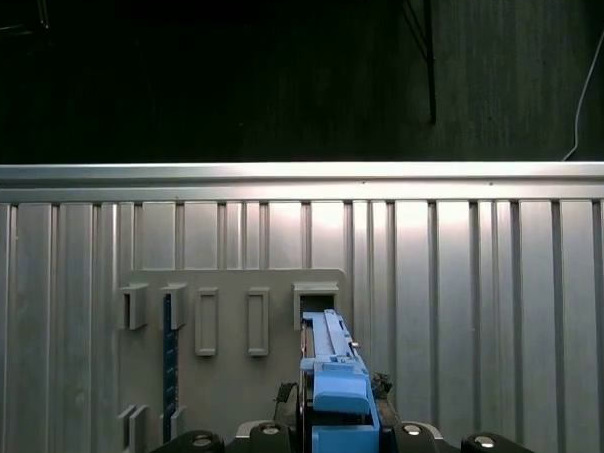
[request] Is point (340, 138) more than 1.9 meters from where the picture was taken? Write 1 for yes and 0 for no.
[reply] 0
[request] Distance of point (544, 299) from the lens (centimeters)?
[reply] Roughly 36.7 centimeters from the viewpoint.
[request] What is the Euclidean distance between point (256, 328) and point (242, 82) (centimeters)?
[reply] Estimated: 102.6 centimeters.
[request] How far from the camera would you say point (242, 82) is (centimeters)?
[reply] Close to 121.8 centimeters.
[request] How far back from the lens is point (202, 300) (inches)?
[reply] Roughly 14.0 inches from the viewpoint.
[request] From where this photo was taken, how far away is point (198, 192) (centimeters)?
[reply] Roughly 37.4 centimeters.
